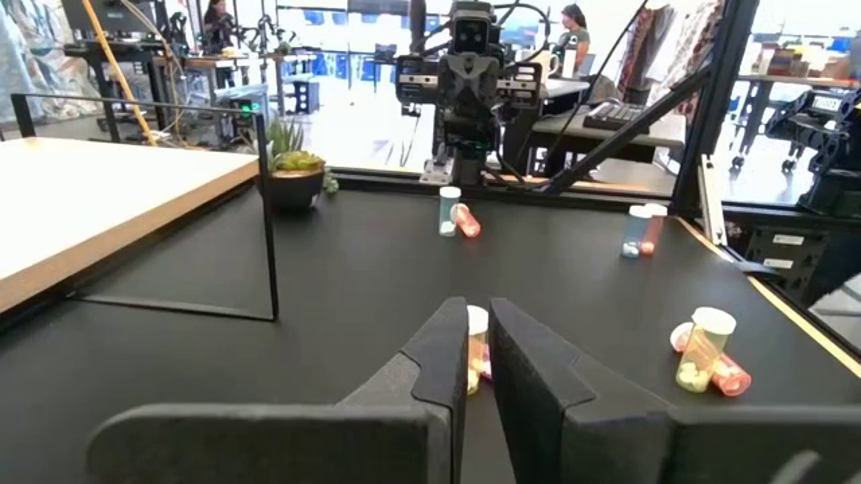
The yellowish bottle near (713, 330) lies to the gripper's right.
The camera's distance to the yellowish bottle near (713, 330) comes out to 12.1 inches.
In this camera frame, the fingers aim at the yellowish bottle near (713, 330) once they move down.
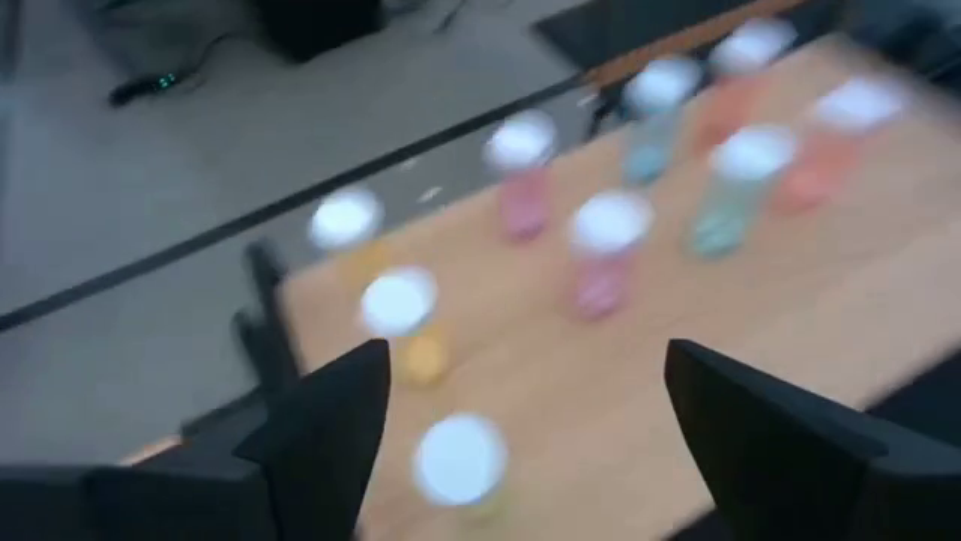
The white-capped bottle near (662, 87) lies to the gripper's right.
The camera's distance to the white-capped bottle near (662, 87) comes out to 9.2 inches.
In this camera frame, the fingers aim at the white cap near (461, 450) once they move down.
